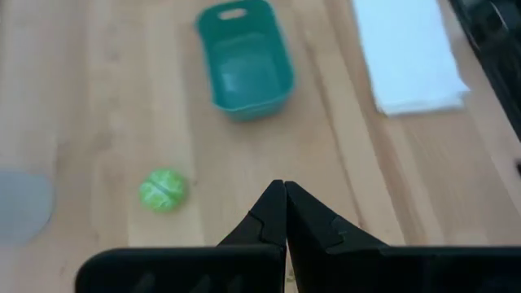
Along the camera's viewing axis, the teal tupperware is 15.1 in out.
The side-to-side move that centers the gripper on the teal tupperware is 1.2 in left.
